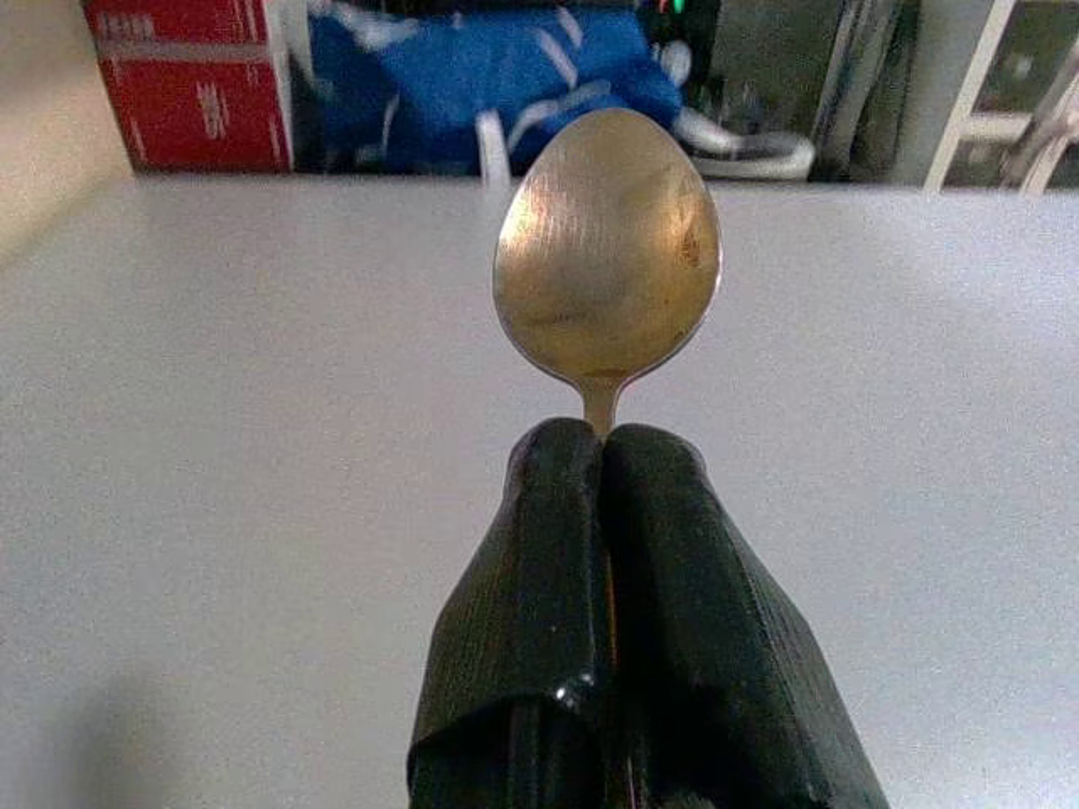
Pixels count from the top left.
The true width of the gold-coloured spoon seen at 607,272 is 4.6 cm.
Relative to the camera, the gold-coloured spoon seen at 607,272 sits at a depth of 13.1 cm.
